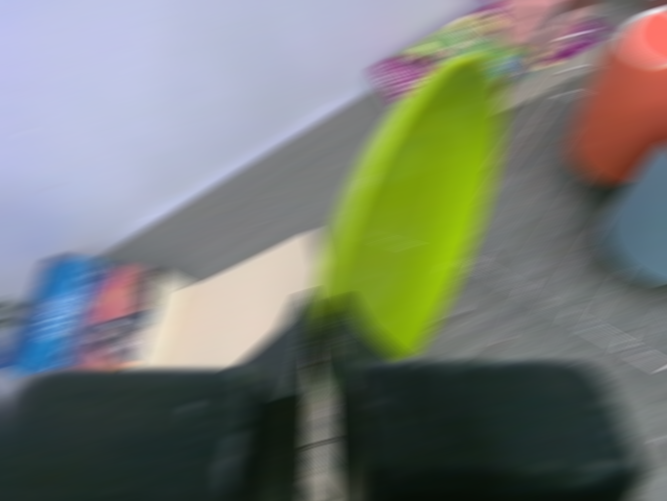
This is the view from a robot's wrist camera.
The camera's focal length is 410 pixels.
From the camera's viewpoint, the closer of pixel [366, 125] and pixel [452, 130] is pixel [452, 130].
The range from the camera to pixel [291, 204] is 18.2 inches.
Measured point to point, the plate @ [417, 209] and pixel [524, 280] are 7.6 inches apart.
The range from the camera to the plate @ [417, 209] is 7.9 inches.
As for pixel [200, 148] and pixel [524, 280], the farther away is pixel [200, 148].
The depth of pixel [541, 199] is 14.4 inches.
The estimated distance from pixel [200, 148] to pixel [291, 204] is 5.1 inches.
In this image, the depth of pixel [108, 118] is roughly 16.2 inches.
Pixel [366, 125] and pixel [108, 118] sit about 10.8 inches from each other.
